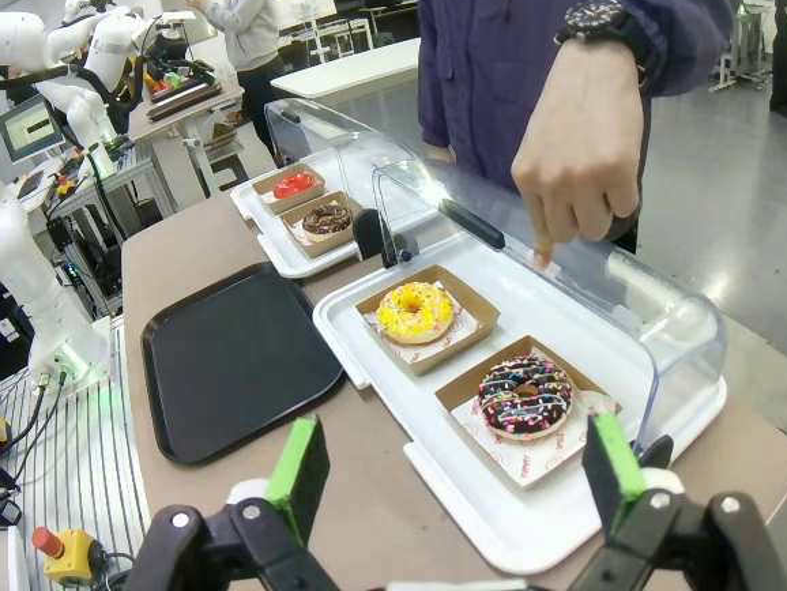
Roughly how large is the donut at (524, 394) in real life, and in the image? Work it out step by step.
Actual span ≈ 9.1 cm
Edges: (482, 409), (572, 386)
Apparent span = √((572 - 482)² + (409 - 386)²) = 93 px
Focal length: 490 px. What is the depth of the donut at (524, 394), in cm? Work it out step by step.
Distance from the camera = focal length × actual span / apparent span = 490 × 9.1 / 93 = 47.9 cm
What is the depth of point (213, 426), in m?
0.530
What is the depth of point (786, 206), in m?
2.096
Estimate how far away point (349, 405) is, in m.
0.536
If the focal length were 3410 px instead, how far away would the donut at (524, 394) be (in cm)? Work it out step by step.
Distance from the camera = focal length × actual span / apparent span = 3410 × 9.1 / 93 = 333.7 cm
